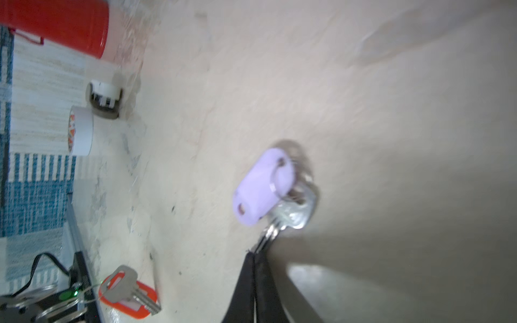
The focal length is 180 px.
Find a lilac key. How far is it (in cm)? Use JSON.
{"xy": [252, 207], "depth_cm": 9.6}
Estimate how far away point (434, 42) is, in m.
0.060
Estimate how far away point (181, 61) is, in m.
0.155
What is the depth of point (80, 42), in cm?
29.3
